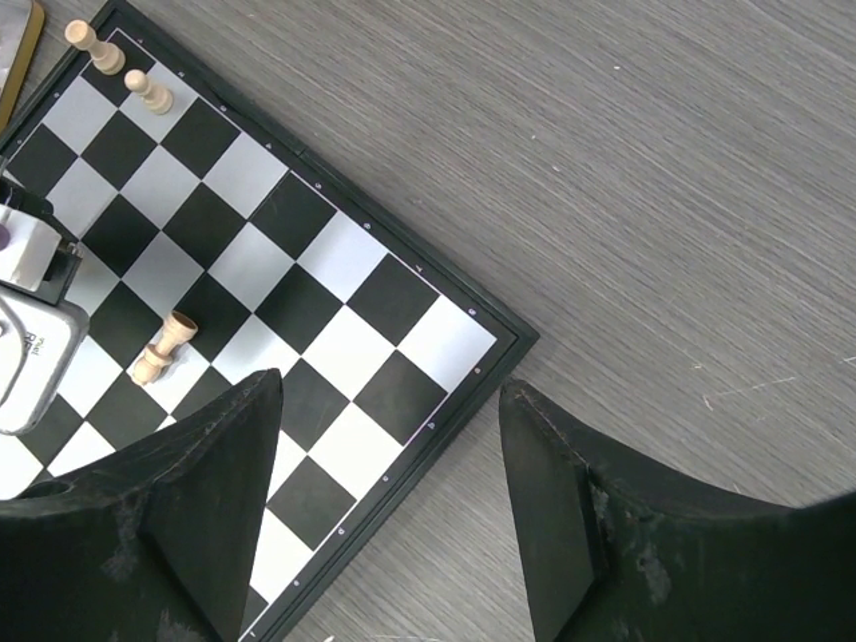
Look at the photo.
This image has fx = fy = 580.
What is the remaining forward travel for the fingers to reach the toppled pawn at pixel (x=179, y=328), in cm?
10.5 centimeters
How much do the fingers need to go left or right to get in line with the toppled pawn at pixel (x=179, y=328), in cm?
11.0 centimeters to the left
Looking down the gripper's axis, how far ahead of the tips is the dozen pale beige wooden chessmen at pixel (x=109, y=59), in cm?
24.2 centimeters
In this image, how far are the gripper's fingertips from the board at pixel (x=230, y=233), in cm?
19.8 centimeters
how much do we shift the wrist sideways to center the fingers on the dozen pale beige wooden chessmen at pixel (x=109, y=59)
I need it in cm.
16.3 centimeters to the left
